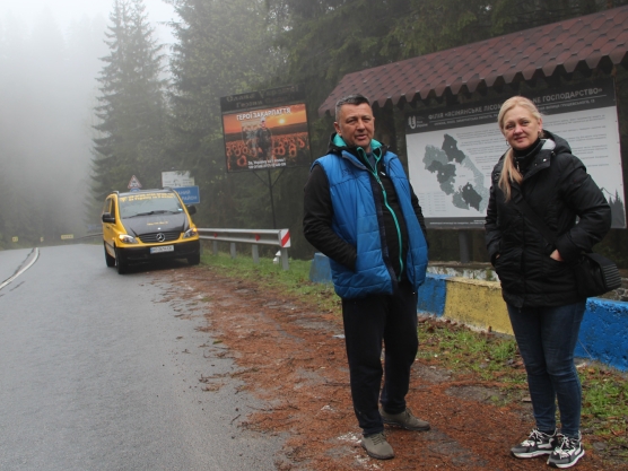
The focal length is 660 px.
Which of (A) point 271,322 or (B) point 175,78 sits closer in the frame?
(A) point 271,322

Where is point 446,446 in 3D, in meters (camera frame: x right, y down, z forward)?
(0.81, 1.30, 4.15)

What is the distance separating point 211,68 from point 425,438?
27.3 metres

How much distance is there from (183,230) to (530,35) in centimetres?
1028

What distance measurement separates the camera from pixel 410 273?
4037 mm

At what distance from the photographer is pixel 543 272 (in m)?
3.65

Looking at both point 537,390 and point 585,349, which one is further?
point 585,349

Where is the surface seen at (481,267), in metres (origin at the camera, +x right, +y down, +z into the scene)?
(2.35, 0.44, 9.43)

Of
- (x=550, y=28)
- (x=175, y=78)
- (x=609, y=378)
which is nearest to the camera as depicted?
(x=609, y=378)

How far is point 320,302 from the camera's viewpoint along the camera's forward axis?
986cm

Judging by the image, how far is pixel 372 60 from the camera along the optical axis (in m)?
15.6

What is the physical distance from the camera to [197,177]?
32071mm

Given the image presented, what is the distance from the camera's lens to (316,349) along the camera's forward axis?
6.91 meters

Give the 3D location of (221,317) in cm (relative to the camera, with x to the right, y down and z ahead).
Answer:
(-130, 116, 925)

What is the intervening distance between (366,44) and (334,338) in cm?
923

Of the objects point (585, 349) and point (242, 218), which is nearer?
point (585, 349)

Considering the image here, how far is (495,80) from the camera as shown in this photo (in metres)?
8.40

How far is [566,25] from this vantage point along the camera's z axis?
27.5 ft

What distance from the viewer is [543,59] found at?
811 centimetres

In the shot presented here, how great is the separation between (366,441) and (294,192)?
15.9 metres

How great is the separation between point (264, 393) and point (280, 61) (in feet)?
71.8

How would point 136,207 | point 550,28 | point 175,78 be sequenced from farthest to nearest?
1. point 175,78
2. point 136,207
3. point 550,28

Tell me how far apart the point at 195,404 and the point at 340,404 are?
3.92ft
